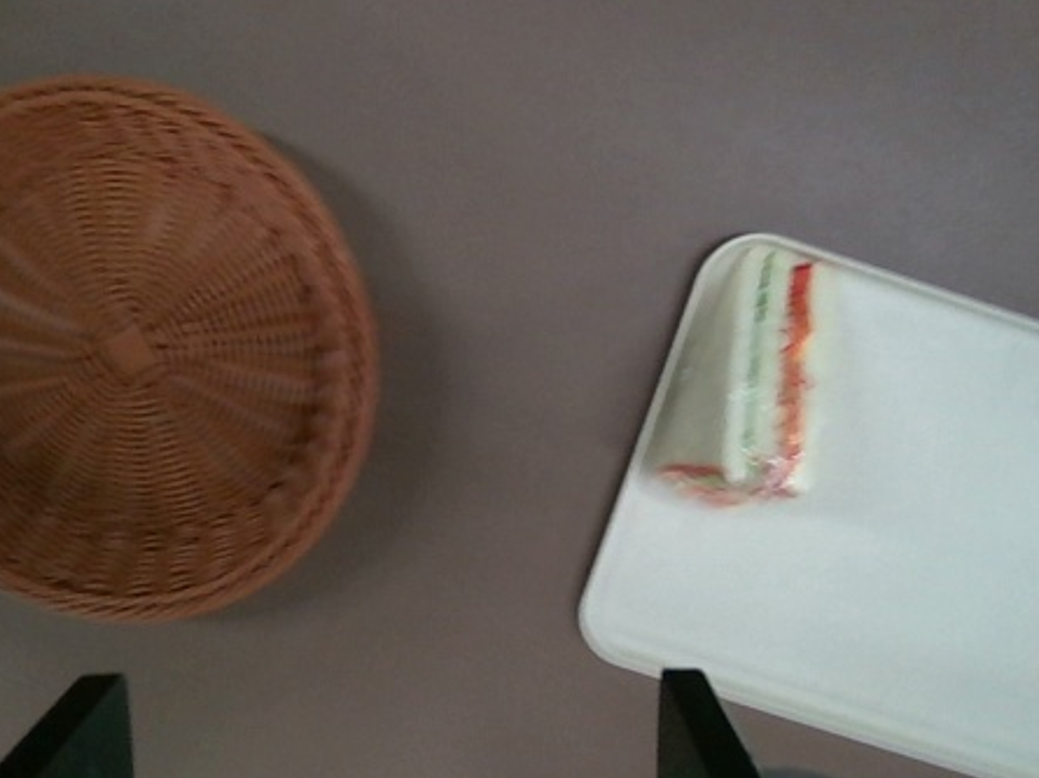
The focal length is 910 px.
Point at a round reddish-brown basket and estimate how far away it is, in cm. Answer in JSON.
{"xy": [113, 346], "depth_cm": 52.5}
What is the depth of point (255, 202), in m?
0.485
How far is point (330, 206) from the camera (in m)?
0.511
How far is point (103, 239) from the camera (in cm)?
51.2
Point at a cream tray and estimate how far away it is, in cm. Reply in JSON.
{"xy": [998, 582], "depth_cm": 52.7}
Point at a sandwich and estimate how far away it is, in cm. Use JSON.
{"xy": [762, 381], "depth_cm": 48.3}
